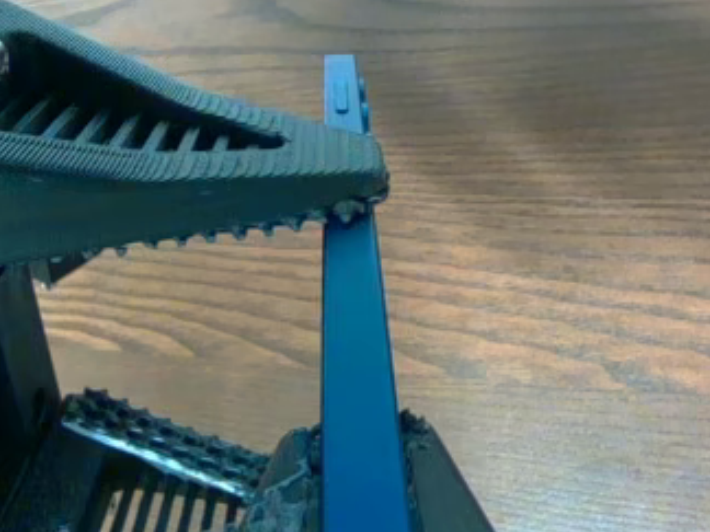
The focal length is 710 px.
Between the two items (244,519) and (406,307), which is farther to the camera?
(406,307)

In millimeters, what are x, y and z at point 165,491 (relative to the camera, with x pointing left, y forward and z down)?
(42, 157, 49)

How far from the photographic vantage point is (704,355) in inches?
12.67

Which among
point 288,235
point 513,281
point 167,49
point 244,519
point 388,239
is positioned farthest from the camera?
point 167,49

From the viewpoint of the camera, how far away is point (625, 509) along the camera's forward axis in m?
0.320

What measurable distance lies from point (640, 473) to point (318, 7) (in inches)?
13.30

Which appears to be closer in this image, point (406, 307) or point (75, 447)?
point (75, 447)

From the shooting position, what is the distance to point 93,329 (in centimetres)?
47.6

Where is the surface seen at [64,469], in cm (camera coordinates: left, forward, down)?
(6.3, 15.3, 4.4)

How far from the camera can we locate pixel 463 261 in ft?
1.248

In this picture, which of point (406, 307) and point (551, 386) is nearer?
point (551, 386)

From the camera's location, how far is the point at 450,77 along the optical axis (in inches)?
16.21

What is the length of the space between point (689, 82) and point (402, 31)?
0.168 m

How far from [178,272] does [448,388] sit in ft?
0.640

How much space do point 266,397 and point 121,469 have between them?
25.3 centimetres

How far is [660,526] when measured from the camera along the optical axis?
12.31 inches

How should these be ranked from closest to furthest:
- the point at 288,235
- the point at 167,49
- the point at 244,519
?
1. the point at 244,519
2. the point at 288,235
3. the point at 167,49

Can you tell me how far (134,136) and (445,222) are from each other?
0.969 feet

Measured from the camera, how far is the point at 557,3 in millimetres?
395

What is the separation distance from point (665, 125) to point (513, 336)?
0.129 m

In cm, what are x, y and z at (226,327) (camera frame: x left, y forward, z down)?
(7.8, 43.2, 3.7)

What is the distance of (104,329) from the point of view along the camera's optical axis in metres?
0.472

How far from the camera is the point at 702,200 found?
0.338 meters
